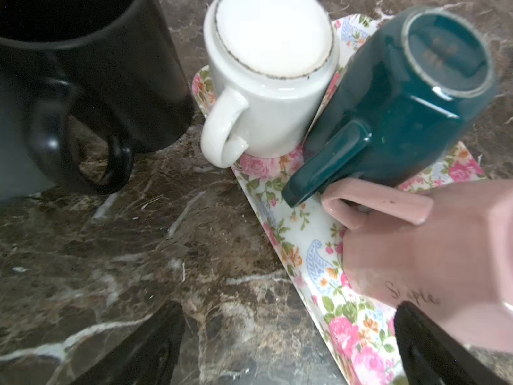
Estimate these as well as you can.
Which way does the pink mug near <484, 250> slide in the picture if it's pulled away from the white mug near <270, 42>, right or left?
right

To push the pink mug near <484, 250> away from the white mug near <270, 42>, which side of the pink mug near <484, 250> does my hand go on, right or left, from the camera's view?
left

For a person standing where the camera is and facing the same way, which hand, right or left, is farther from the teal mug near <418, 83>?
left

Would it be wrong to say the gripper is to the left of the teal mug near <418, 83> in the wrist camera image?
no

